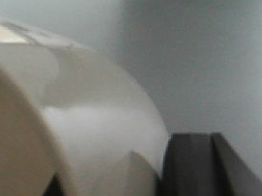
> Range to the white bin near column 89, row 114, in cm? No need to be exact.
Maybe 10 centimetres.
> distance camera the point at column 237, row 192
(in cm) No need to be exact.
The camera is 9 centimetres from the point at column 237, row 192.
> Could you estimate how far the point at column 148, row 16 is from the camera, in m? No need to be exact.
About 2.01 metres.
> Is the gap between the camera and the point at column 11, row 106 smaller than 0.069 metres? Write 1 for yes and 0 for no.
0
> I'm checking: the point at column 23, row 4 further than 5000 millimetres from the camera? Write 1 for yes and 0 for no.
0
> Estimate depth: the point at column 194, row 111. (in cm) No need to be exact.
Somewhere near 158 centimetres.
